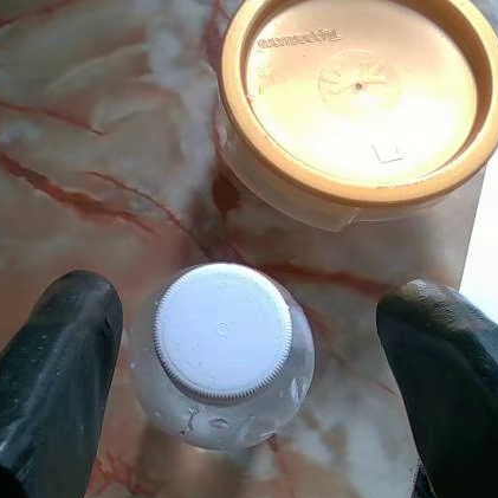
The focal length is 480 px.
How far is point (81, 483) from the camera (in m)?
0.076
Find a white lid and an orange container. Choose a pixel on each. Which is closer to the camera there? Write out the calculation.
White lid: at (224, 318), depth ≈ 9.8 cm
Orange container: at (366, 107), depth ≈ 20.6 cm
Comparison: 9.8 < 20.6
Closer to the camera: white lid
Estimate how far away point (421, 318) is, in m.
0.086
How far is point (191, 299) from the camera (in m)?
0.099
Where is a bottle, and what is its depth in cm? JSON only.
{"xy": [224, 348], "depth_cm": 9.7}
